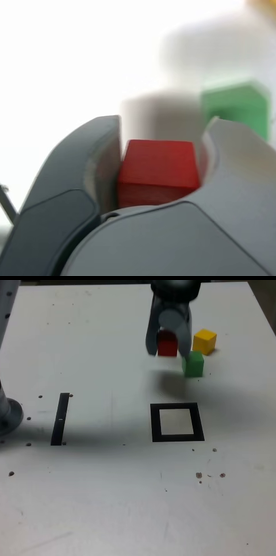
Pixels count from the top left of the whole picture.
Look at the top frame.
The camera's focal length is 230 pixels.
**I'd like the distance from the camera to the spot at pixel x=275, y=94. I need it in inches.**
7.6 in

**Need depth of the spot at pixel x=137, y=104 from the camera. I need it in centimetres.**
20.8 cm

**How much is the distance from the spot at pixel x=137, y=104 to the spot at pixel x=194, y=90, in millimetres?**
51 mm

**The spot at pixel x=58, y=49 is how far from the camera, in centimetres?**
18.9 cm

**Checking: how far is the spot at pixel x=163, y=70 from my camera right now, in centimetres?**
19.1 cm

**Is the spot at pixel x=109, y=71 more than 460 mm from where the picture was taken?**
No

